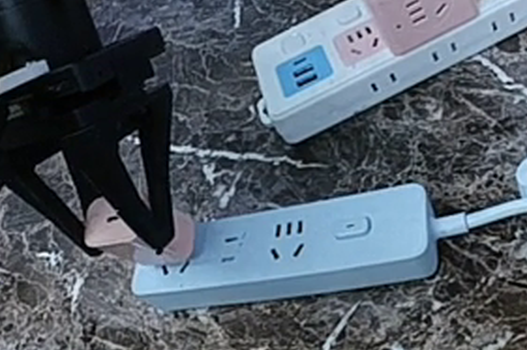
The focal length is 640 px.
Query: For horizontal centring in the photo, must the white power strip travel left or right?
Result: left
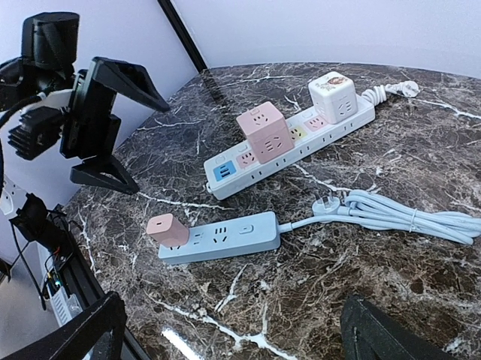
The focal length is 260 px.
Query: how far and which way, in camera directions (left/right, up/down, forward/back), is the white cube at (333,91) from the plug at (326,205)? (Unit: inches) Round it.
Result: right: 1 inch; up: 6 inches; forward: 1 inch
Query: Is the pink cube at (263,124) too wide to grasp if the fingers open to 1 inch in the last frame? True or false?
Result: true
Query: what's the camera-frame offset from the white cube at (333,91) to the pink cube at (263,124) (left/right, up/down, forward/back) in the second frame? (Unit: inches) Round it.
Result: left: 4 inches; down: 2 inches; forward: 0 inches
